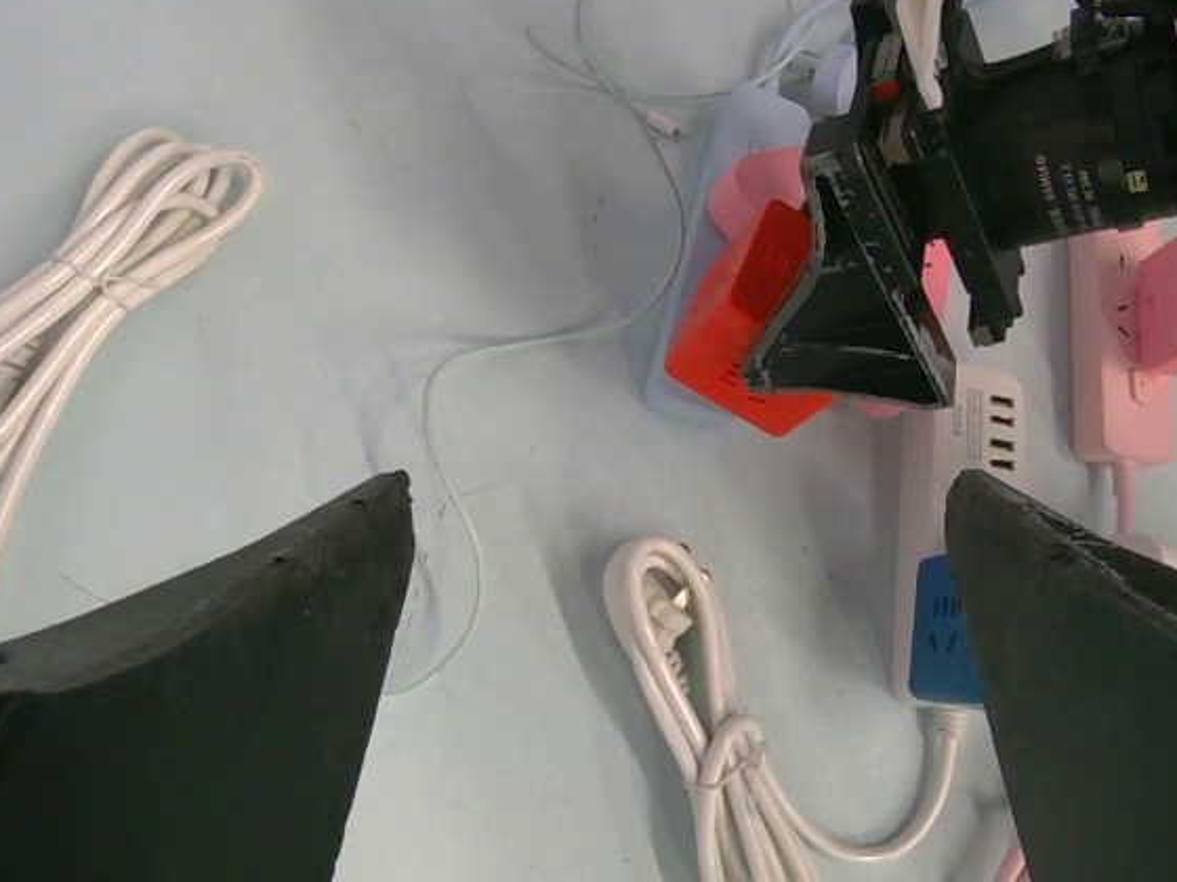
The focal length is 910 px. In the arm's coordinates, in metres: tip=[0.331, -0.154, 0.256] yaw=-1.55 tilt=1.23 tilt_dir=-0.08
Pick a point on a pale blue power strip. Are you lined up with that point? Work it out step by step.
Pale blue power strip: at (763, 124)
Spot straight below the gripper: (530, 621)
Error right in the picture: about 0.104 m
Error up in the picture: about 0.247 m
Picture right, in the arm's axes = (cos(yaw), sin(yaw)) = (cos(-1.55), sin(-1.55)) = (0.021, -1.000)
Picture up, in the arm's axes = (-sin(yaw), cos(yaw)) = (1.000, 0.021)
Move = error right * picture right + error up * picture up = 0.104 * (0.021, -1.000) + 0.247 * (1.000, 0.021) = (0.249, -0.099) m
New position = tip + move = (0.331, -0.154) + (0.249, -0.099) = (0.580, -0.253) m
Distance to move = sqrt(0.249^2 + (-0.099)^2) = 0.268 m
Lined up (within 0.02 m)? 0.268 >= 0.02, so no
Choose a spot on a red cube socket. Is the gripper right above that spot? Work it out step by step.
Red cube socket: at (757, 267)
Spot straight below the gripper: (530, 621)
Error right in the picture: about 0.066 m
Error up in the picture: about 0.119 m
Picture right, in the arm's axes = (cos(yaw), sin(yaw)) = (cos(-1.55), sin(-1.55)) = (0.021, -1.000)
Picture up, in the arm's axes = (-sin(yaw), cos(yaw)) = (1.000, 0.021)
Move = error right * picture right + error up * picture up = 0.066 * (0.021, -1.000) + 0.119 * (1.000, 0.021) = (0.120, -0.064) m
New position = tip + move = (0.331, -0.154) + (0.120, -0.064) = (0.451, -0.218) m
Distance to move = sqrt(0.120^2 + (-0.064)^2) = 0.136 m
Lined up (within 0.02 m)? 0.136 >= 0.02, so no
